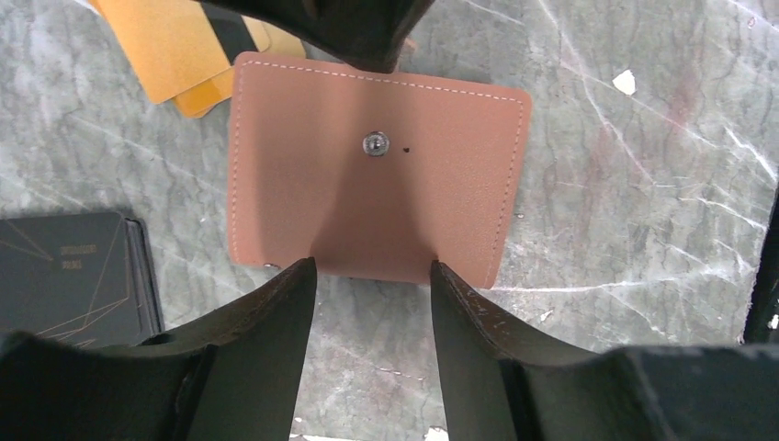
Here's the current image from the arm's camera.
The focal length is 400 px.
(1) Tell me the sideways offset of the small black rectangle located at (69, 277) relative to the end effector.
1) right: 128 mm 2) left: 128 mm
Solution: 2) left: 128 mm
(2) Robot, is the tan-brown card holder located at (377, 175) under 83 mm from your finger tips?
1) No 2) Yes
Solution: 2) Yes
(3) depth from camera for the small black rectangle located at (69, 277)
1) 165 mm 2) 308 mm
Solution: 1) 165 mm
